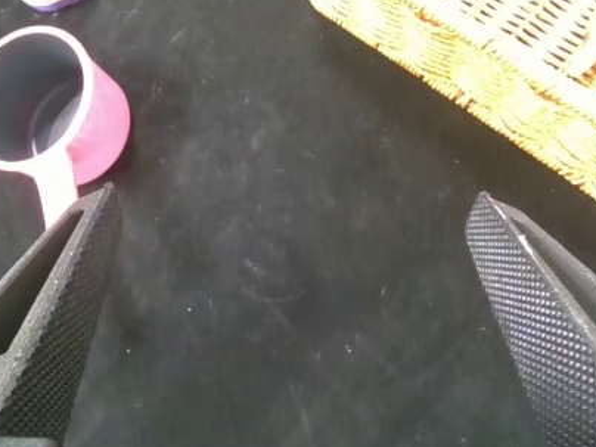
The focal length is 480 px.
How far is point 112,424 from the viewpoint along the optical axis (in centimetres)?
27.1

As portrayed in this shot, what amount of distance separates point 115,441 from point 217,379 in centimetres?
7.3

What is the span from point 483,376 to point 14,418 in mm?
223

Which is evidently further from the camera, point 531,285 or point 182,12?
point 182,12

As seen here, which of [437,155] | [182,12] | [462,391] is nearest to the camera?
[462,391]

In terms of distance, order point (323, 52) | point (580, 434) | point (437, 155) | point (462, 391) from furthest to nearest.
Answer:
point (323, 52) > point (437, 155) > point (462, 391) > point (580, 434)

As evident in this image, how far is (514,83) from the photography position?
21.7 cm

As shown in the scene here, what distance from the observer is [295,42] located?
29.8 centimetres

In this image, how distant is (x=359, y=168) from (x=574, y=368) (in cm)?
19.9

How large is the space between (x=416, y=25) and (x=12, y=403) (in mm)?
229

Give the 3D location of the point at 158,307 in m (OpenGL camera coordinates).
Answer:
(-0.084, -0.050, -0.281)

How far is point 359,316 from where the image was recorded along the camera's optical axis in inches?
10.20

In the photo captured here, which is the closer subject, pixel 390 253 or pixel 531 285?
pixel 531 285

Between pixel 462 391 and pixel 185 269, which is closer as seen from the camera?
pixel 462 391

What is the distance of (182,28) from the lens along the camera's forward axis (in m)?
0.316

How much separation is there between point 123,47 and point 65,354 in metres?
0.285

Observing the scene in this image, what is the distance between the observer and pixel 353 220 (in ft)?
0.884

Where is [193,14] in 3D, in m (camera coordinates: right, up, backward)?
(-0.070, 0.140, -0.316)

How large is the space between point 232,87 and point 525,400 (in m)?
0.236

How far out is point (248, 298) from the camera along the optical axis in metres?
0.272

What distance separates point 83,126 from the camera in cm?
25.7

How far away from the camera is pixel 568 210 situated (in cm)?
25.0

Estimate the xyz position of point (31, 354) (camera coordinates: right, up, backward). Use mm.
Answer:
(-45, -22, -77)
